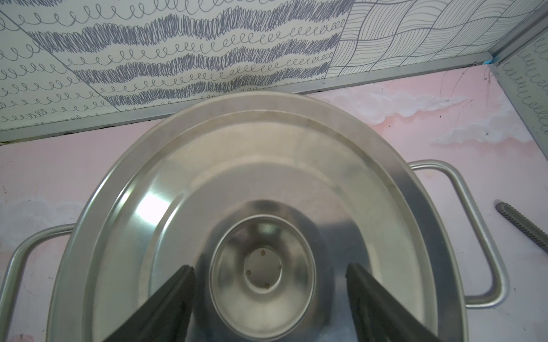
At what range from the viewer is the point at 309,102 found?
0.523ft

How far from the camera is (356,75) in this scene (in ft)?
1.33

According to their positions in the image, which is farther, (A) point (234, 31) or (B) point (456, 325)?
(A) point (234, 31)

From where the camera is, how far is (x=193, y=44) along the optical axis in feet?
0.91

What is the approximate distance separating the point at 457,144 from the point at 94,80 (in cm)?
62.1

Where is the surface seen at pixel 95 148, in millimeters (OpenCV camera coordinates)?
(-303, -29, 333)

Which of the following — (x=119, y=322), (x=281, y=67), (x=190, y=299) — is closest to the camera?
(x=190, y=299)

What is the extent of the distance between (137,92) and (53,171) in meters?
0.18

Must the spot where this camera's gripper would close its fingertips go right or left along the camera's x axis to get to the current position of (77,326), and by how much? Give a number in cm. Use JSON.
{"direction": "left", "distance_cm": 11.9}

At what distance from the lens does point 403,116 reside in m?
0.36

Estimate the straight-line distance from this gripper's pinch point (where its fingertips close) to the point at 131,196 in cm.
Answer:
11.4

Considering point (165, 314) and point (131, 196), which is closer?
point (165, 314)

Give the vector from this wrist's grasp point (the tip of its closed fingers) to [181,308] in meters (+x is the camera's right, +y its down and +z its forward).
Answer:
(-0.038, 0.007, -0.013)

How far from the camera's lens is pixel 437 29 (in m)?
0.34

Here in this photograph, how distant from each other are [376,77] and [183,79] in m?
0.38

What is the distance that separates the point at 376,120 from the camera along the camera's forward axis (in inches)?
14.04

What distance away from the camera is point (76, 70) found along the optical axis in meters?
0.28

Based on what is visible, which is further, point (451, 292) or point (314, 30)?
point (314, 30)

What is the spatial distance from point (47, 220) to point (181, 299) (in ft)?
1.23

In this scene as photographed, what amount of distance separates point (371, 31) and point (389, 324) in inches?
15.19

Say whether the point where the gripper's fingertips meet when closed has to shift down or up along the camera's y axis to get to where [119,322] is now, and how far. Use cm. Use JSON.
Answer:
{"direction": "down", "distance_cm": 3.9}

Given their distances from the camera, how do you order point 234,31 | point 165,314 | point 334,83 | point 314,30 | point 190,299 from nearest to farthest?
point 165,314, point 190,299, point 234,31, point 314,30, point 334,83

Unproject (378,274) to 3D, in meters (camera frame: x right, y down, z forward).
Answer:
(0.070, 0.066, 0.125)

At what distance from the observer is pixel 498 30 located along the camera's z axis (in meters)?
0.38

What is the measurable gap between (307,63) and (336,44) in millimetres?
55

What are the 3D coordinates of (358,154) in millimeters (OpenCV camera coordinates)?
(70, -9, 152)

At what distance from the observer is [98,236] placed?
13.2 cm
